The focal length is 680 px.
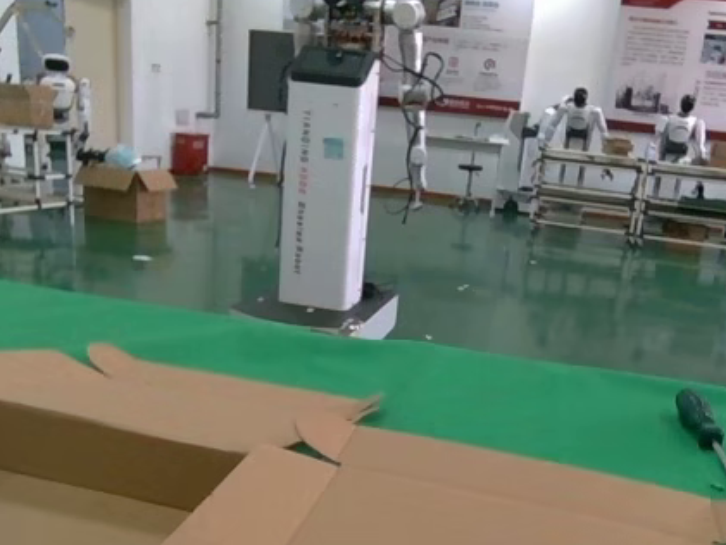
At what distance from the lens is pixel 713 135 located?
5.945m

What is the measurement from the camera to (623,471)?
0.554 metres

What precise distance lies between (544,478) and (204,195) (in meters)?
6.195

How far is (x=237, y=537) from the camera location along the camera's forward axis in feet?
1.178

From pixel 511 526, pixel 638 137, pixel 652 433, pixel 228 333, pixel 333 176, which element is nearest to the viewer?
pixel 511 526

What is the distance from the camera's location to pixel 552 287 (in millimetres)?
4272

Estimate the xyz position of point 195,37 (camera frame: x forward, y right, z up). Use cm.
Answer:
(707.0, -162.3, 230.5)

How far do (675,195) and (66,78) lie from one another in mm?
4884

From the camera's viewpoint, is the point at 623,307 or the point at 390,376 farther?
the point at 623,307

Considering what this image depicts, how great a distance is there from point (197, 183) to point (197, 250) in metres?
2.542

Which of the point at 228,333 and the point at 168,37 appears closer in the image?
the point at 228,333

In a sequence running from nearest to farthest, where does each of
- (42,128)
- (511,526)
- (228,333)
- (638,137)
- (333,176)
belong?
(511,526)
(228,333)
(333,176)
(42,128)
(638,137)

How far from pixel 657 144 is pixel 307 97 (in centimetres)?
428.1

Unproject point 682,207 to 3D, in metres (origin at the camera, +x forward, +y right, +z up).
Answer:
(5.556, 2.717, 0.559)

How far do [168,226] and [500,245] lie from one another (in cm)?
249.9

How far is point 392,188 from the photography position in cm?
646.0

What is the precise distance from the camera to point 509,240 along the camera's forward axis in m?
5.488

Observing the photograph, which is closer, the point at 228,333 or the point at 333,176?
the point at 228,333

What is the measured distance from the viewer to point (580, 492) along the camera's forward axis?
0.486 metres

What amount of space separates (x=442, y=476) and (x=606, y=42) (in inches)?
254.00

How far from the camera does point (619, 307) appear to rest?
3.953 meters

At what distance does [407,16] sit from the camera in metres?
2.607

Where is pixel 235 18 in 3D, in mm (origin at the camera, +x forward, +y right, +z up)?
(7010, -1227, 2481)
